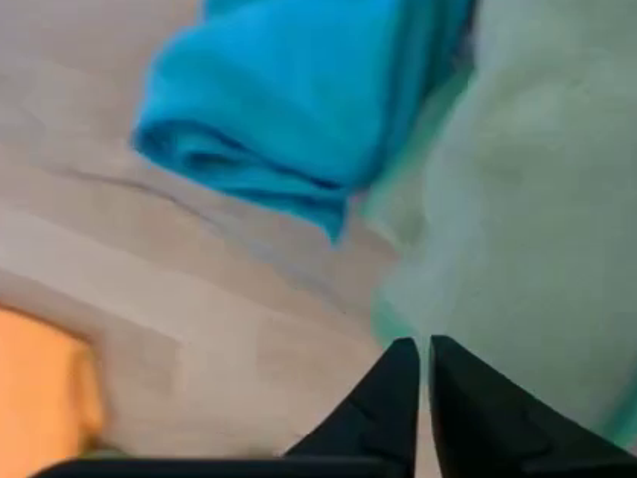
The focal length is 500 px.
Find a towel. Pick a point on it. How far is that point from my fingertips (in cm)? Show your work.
Where the fingertips would meet: pixel (420, 355), depth ≈ 10.9 cm
Towel: pixel (290, 84), depth ≈ 19.2 cm
Ahead = object depth − fingertip depth = 19.2 − 10.9 = 8.3 cm
Right of the fingertips ≈ -4.2 cm
Down from the fingertips ≈ -9.2 cm
Distance = √(ahead² + right² + down²) = √(8.3² + (-4.2)² + (-9.2)²) = 13.1 cm
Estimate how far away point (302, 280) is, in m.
0.279
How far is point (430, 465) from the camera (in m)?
0.301
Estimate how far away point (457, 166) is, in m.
0.201
